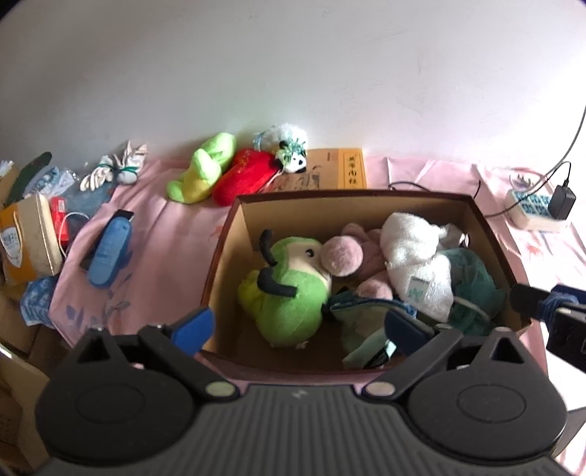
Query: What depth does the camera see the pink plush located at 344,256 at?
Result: Approximately 25.2cm
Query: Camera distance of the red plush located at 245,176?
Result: Approximately 48.7cm
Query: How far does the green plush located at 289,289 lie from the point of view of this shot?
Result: Approximately 23.5cm
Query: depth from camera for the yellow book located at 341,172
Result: Approximately 53.2cm
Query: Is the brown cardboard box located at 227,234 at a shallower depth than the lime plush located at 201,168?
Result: Yes
